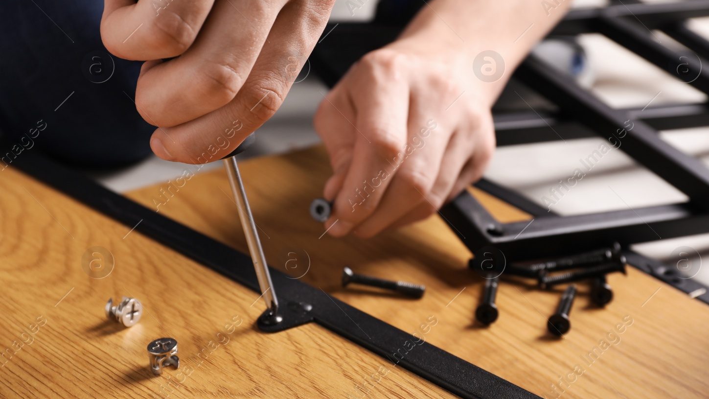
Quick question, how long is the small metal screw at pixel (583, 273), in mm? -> ~49 mm
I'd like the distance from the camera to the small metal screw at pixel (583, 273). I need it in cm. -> ~49.2 cm
